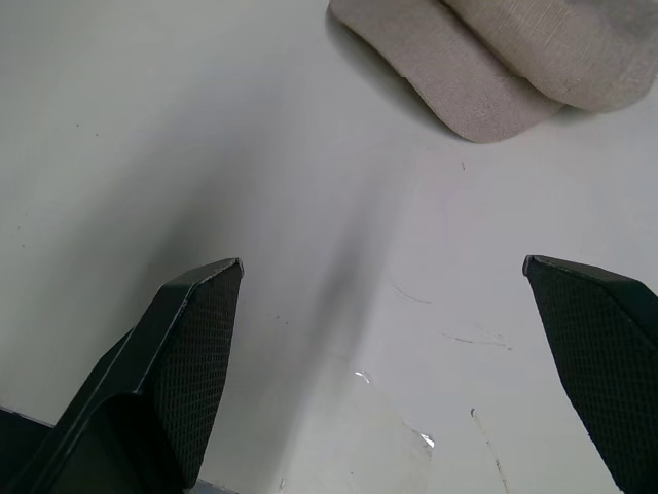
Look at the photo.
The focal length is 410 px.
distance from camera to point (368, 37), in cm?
Point (368, 37) sits about 24.1 centimetres away.
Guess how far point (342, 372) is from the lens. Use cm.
It's 17.3 centimetres away.
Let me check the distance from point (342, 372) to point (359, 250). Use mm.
The distance is about 59 millimetres.
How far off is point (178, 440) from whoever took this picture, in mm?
Estimated at 64 millimetres.
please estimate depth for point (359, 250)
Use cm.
Roughly 19.9 centimetres.
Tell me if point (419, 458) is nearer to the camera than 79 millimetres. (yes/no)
no
